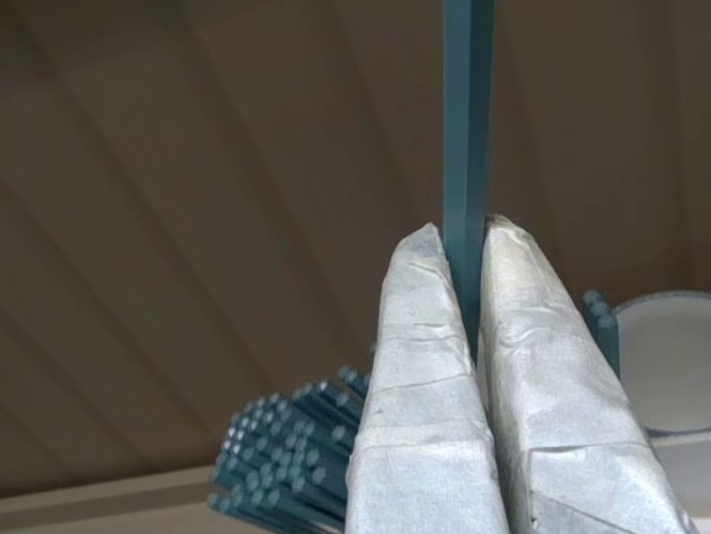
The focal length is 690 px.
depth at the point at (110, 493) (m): 0.604
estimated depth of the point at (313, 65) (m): 0.353
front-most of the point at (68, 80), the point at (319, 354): point at (68, 80)
